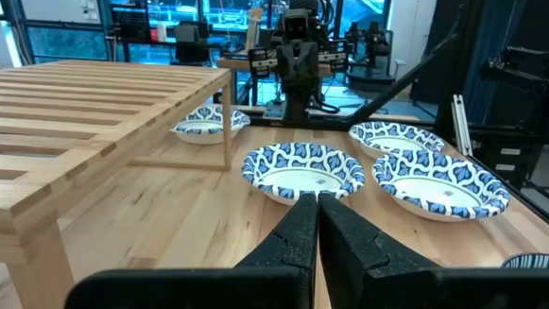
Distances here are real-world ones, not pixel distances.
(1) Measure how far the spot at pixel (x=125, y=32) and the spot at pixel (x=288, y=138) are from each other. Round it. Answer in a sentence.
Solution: The actual distance between the spot at pixel (x=125, y=32) and the spot at pixel (x=288, y=138) is close to 458 centimetres.
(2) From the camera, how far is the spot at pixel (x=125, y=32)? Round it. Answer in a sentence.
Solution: The distance between the camera and the spot at pixel (x=125, y=32) comes out to 438 centimetres.
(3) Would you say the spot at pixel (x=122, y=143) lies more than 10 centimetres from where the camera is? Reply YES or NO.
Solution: YES
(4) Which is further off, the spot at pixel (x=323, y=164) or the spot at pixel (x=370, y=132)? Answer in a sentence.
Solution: Measured from the camera, the farther of the spot at pixel (x=323, y=164) and the spot at pixel (x=370, y=132) is the spot at pixel (x=370, y=132).
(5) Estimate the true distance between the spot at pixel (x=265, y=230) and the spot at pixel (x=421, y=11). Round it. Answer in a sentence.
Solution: The distance from the spot at pixel (x=265, y=230) to the spot at pixel (x=421, y=11) is 429 centimetres.
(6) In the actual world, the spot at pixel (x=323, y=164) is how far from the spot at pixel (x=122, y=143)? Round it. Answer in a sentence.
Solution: The estimated distance from the spot at pixel (x=122, y=143) to the spot at pixel (x=323, y=164) is 38 centimetres.
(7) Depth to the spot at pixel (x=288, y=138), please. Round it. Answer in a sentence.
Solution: The spot at pixel (x=288, y=138) has a depth from the camera of 69 centimetres.
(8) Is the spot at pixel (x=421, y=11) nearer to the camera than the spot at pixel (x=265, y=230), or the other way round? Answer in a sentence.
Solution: Of the spot at pixel (x=265, y=230) and the spot at pixel (x=421, y=11), the camera is closer to the spot at pixel (x=265, y=230).
